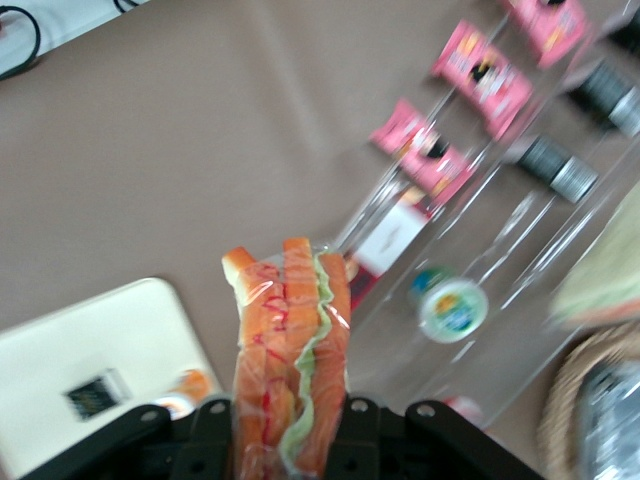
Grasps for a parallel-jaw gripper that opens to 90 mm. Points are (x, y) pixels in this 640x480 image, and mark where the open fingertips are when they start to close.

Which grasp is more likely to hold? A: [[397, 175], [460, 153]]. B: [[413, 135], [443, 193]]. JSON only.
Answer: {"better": "A", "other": "too_narrow"}

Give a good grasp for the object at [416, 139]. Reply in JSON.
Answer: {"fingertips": [[399, 177], [440, 133]]}

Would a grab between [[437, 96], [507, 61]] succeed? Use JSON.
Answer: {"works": true}

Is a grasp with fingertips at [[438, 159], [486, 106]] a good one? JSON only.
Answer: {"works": false, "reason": "finger_hits_object"}

